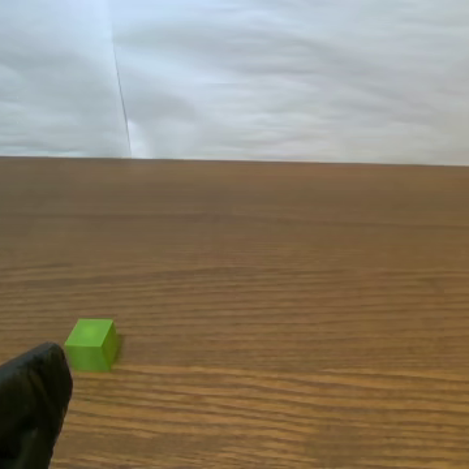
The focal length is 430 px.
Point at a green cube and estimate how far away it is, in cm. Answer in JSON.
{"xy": [90, 345], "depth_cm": 30.2}
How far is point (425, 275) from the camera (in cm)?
41.6
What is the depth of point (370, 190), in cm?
57.1
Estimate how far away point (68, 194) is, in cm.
54.5
